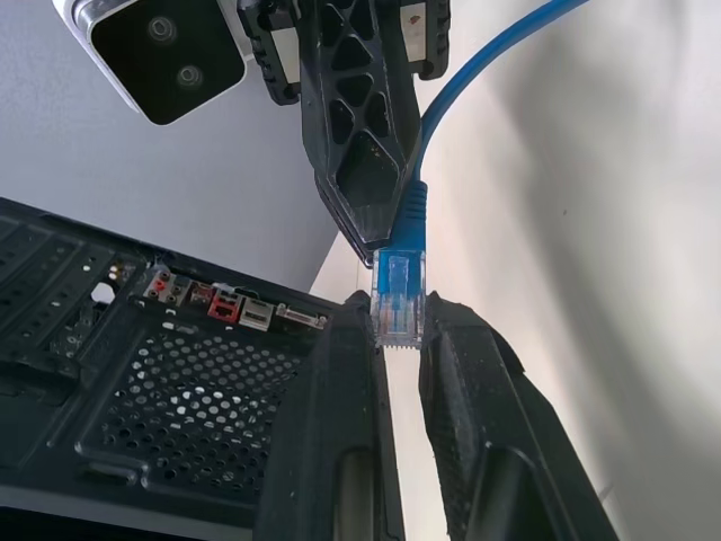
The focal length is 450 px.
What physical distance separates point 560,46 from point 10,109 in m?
0.825

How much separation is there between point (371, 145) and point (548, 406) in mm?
61

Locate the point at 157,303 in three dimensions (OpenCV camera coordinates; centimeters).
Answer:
(-13.3, 1.9, 29.0)

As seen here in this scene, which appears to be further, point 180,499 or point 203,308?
point 203,308

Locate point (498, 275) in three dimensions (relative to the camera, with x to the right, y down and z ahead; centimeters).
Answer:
(6.6, 0.0, 21.5)

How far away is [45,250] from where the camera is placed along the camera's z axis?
0.948 ft

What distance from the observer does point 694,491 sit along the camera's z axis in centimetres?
10.3

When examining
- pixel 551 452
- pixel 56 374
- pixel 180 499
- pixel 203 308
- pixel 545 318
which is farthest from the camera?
pixel 203 308

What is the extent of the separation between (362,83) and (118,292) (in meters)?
0.253

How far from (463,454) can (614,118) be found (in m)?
0.159

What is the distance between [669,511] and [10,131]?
93.0 centimetres

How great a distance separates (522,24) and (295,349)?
24.0 centimetres

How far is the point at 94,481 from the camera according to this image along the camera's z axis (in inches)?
7.67

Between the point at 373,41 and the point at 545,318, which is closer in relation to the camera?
the point at 373,41

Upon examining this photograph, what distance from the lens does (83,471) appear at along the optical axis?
0.197m

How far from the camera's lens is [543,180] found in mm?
203

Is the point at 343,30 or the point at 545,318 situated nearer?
the point at 343,30

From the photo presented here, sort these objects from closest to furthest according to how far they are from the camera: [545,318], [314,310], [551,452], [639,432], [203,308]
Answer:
[551,452] < [639,432] < [545,318] < [203,308] < [314,310]

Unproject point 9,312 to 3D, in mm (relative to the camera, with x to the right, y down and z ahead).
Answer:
(-200, 22, 249)

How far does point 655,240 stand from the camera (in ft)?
0.443

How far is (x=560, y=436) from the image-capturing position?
0.063 metres

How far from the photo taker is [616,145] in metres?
0.164

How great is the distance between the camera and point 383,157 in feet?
0.307
